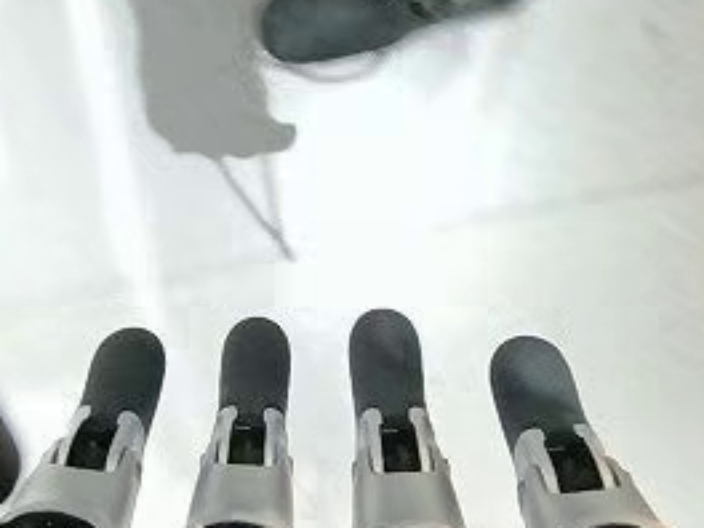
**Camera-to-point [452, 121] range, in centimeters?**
57.5 centimeters

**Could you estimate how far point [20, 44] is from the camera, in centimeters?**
54.7 centimeters

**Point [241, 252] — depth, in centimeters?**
57.4 centimeters

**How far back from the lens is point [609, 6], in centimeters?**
57.4 centimeters

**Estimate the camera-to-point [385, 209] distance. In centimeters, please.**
57.8 centimeters

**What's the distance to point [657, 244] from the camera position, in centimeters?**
59.5 centimeters

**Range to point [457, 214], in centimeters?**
58.2 centimeters

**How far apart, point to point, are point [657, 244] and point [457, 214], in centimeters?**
14.1 centimeters

